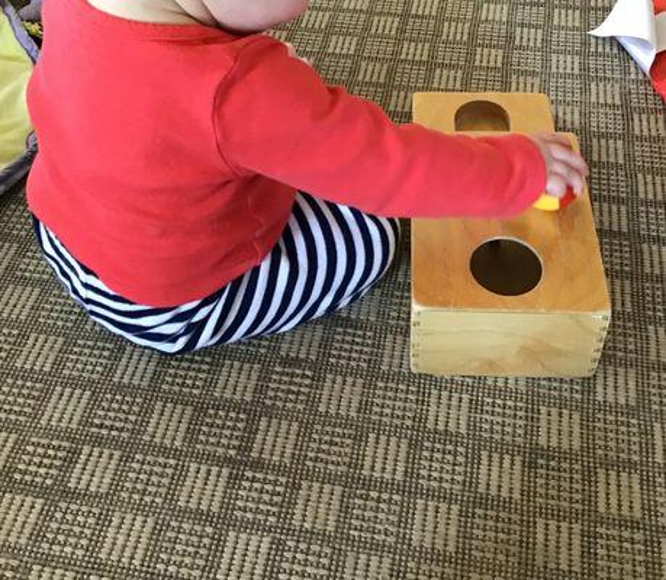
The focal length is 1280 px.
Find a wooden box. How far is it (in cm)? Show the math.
Pixel: (507, 267)
Edge pixels: (478, 96), (521, 374)
Apparent size = sqrt((521 - 478)**2 + (374 - 96)**2) = 281 px
Real size ~ 18.9 cm
Distance = focal length * real size / apparent size = 1280 * 18.9 / 281 = 86.1 cm
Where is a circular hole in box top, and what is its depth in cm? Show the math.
Pixel: (507, 267)
Edge pixels: (470, 260), (541, 274)
Apparent size = sqrt((541 - 470)**2 + (274 - 260)**2) = 72 px
Real size ~ 5.1 cm
Distance = focal length * real size / apparent size = 1280 * 5.1 / 72 = 90.7 cm
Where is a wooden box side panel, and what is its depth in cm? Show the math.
Pixel: (507, 344)
Edge pixels: (412, 342), (602, 344)
Apparent size = sqrt((602 - 412)**2 + (344 - 342)**2) = 190 px
Real size ~ 12.7 cm
Distance = focal length * real size / apparent size = 1280 * 12.7 / 190 = 85.6 cm
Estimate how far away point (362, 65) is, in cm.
110.8
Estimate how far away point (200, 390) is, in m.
0.893
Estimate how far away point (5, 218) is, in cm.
100.8
